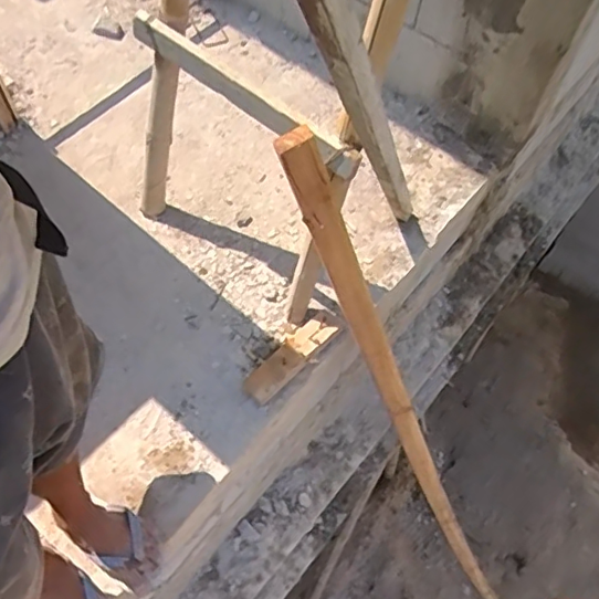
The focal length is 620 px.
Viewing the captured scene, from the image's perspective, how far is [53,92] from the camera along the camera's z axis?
5.509ft

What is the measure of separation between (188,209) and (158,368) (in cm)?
41.2

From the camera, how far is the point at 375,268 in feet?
4.611

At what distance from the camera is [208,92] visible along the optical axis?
1.663 meters

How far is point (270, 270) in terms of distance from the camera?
138.9 centimetres

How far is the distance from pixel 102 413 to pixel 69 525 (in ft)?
0.778

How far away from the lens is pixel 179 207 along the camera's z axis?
1467 millimetres

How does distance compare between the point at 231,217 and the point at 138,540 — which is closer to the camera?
the point at 138,540

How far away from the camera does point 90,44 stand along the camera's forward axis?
1777 millimetres

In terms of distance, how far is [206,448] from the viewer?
119.4cm

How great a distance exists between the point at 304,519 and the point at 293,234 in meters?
0.708

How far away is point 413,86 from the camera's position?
5.245 ft

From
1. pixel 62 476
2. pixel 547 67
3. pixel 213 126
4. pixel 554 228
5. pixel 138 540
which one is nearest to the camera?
pixel 62 476

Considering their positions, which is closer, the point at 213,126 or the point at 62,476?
the point at 62,476

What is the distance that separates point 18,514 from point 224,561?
961 millimetres

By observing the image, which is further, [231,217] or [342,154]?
[231,217]

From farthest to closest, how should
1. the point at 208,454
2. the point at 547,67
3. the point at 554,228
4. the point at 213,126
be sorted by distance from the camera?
the point at 554,228 → the point at 213,126 → the point at 547,67 → the point at 208,454

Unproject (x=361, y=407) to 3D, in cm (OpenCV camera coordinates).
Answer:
(16.7, 28.8, 164.9)

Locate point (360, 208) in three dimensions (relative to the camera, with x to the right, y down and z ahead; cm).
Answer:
(14.9, -22.2, 150.1)

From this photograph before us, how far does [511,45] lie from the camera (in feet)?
4.428

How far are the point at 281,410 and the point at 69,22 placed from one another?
1.362m

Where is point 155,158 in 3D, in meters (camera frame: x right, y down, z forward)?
(-0.316, -0.309, 1.349)

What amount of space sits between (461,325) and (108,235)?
1.022m
